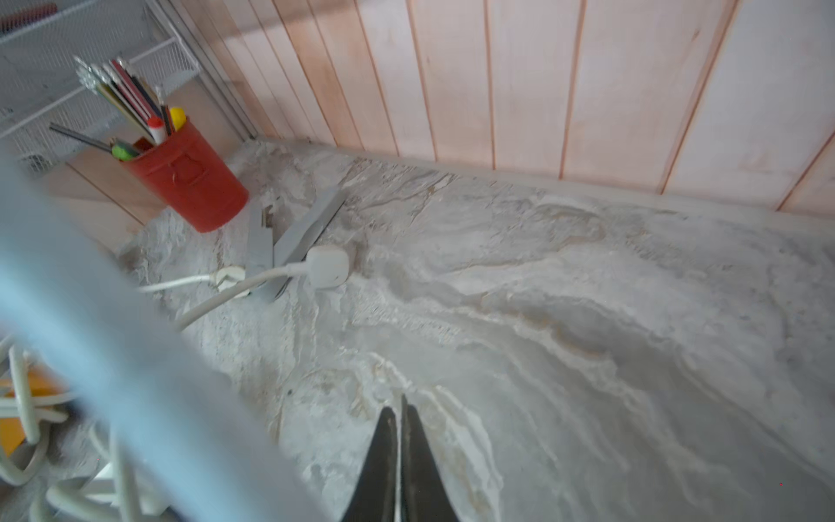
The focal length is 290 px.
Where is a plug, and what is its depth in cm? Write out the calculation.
Position in the image: (326, 262)
Edge pixels: (306, 267), (350, 265)
Span in the image = sqrt((350 - 306)**2 + (267 - 265)**2) = 44 px
True span ~ 3.8 cm
Distance from the camera = focal length * true span / span in the image = 290 * 3.8 / 44 = 25.0 cm
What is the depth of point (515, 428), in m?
0.161
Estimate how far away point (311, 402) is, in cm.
21.1
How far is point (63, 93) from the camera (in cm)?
41.6
